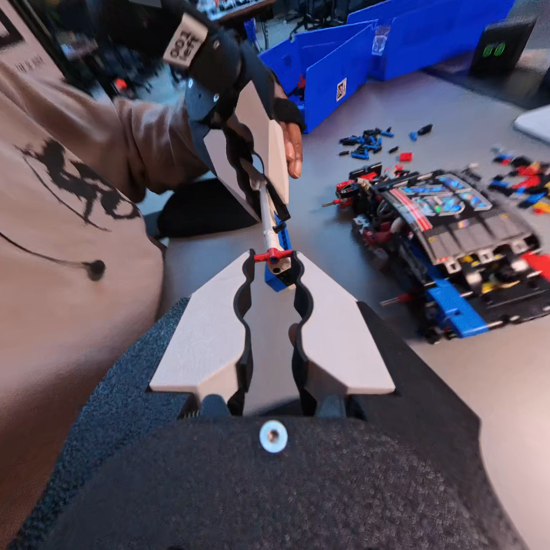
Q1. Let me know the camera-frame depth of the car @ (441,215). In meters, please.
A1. 0.181 meters from the camera.

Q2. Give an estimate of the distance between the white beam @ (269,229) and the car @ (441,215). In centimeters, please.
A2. That's roughly 13.6 centimeters.

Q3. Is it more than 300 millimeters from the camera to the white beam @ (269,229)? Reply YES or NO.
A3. NO

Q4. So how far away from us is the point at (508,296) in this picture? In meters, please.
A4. About 0.154 meters from the camera.

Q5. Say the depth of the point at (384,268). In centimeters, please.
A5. It's 24.3 centimeters away.

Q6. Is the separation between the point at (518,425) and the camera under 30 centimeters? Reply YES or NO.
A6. YES

